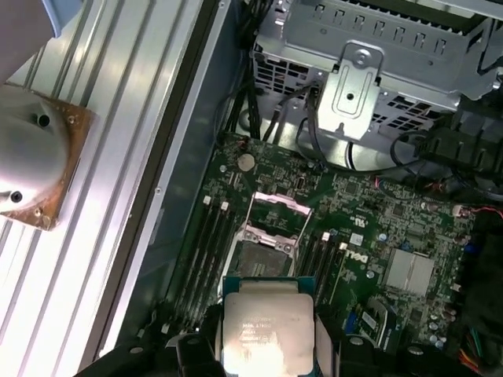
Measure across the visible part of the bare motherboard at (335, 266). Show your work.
Actual size ≈ 30.3 cm
Opposite edges: (188, 224), (449, 300)
Size in pixels = √((449 − 188)² + (300 − 224)²) = 272 px
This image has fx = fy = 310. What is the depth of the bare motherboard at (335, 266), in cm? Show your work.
Distance from the camera = focal length × actual size / size in pixels = 310 × 30.3 / 272 = 34.5 cm
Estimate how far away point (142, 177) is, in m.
0.210
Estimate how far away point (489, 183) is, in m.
0.342
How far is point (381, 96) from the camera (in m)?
0.297
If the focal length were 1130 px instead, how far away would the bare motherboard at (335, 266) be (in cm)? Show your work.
Distance from the camera = focal length × actual size / size in pixels = 1130 × 30.3 / 272 = 125.9 cm
